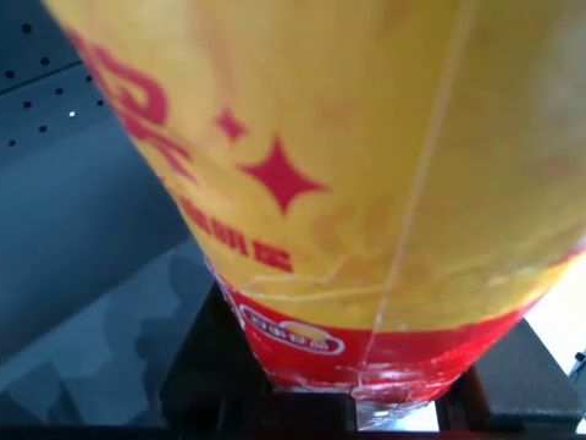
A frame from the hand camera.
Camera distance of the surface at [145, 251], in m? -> Approximately 0.278 m
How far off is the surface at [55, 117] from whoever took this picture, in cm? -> Approximately 32.3 cm
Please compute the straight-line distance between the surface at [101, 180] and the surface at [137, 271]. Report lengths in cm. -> Approximately 8.9 cm
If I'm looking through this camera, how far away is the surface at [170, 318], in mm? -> Approximately 253 mm
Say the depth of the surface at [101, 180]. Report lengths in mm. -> Approximately 312 mm
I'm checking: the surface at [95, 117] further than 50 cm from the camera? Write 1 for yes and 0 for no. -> 0
